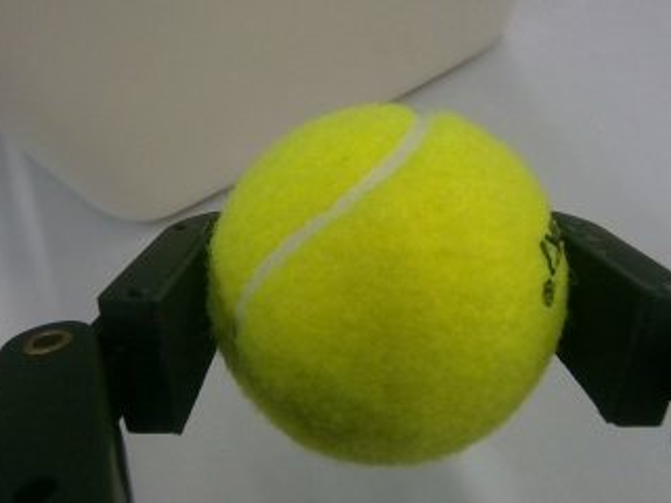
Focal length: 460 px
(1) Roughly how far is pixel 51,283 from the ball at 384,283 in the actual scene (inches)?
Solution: ~8.2 inches
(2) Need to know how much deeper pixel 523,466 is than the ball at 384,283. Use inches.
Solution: ~3.9 inches
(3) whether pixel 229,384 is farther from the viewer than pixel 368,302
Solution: yes
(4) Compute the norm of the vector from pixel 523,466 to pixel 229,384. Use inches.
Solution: ~4.7 inches
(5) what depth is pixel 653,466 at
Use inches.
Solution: ~6.5 inches
